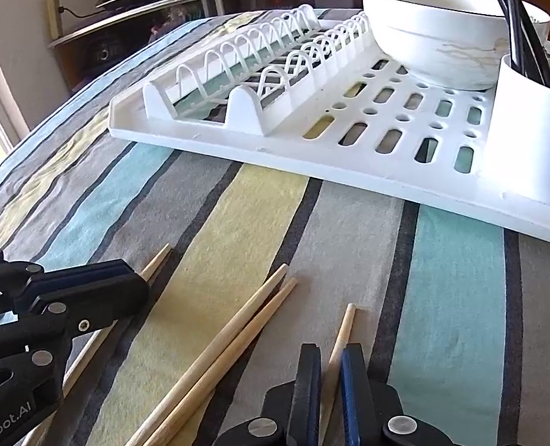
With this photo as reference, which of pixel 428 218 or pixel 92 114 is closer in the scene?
pixel 428 218

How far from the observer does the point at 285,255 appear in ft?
0.533

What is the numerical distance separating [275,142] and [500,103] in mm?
127

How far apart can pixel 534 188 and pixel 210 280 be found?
0.162 m

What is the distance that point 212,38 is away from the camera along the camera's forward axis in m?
0.457

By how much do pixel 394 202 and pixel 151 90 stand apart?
18.5 cm

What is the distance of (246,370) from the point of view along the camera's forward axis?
127 millimetres

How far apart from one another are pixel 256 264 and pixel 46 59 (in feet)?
5.164

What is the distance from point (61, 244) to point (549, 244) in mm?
273

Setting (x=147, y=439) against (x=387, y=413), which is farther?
(x=147, y=439)

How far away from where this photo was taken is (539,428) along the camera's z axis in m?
0.087

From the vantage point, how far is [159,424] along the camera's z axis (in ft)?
0.377

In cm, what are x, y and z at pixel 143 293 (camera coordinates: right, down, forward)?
(-5.9, 3.0, 15.2)

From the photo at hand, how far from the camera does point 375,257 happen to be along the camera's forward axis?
0.503ft

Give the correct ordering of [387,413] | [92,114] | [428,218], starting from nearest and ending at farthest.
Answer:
1. [387,413]
2. [428,218]
3. [92,114]

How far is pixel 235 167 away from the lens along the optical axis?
0.215 meters

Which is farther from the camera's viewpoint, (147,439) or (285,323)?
(285,323)

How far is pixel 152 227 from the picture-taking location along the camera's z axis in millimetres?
191

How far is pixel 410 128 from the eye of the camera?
211mm

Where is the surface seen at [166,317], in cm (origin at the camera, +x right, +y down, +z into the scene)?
(-4.8, 3.9, 14.9)

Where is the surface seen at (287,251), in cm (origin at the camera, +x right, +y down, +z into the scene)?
(0.5, 1.3, 16.4)

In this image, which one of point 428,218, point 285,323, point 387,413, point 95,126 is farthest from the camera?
point 95,126

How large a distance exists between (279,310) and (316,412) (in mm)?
64
